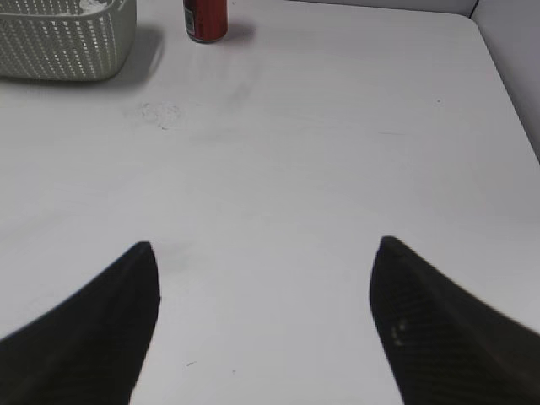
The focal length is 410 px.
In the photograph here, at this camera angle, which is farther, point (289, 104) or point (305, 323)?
point (289, 104)

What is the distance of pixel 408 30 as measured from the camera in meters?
0.588

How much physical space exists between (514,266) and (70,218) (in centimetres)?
39.0

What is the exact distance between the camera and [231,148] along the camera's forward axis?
0.432m

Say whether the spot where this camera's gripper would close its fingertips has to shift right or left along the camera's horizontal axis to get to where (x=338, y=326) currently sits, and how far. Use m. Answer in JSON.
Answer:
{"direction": "right", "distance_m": 0.053}

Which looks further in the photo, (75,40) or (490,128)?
(490,128)

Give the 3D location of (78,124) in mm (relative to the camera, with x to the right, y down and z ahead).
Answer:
(-204, -66, 440)

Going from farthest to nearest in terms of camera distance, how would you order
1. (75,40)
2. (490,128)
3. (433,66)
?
(433,66) → (490,128) → (75,40)

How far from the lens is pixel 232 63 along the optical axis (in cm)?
52.1

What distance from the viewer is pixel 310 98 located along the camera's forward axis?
0.488m

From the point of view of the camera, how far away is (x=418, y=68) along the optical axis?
53.5 centimetres

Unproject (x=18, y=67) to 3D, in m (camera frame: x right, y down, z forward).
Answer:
(-0.275, -0.130, 0.454)

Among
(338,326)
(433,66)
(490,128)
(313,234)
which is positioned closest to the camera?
(338,326)

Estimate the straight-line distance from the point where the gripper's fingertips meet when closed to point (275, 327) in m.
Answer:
0.213

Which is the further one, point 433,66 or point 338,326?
point 433,66

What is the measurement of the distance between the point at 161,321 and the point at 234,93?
27.6cm

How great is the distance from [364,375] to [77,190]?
0.965 ft

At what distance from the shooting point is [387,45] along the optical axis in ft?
1.848

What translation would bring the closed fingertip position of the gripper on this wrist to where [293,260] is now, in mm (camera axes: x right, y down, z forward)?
(19, 37, 233)

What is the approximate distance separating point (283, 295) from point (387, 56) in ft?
1.196

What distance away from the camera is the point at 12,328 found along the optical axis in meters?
0.306

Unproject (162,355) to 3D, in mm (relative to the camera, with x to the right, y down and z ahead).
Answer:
(-79, 121, 300)

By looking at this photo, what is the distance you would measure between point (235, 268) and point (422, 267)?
0.849ft

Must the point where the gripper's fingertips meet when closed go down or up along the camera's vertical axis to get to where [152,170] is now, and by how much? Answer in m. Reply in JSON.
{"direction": "up", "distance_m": 0.041}

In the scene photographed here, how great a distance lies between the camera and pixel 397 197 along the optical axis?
40.3 cm

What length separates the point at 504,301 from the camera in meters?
0.341
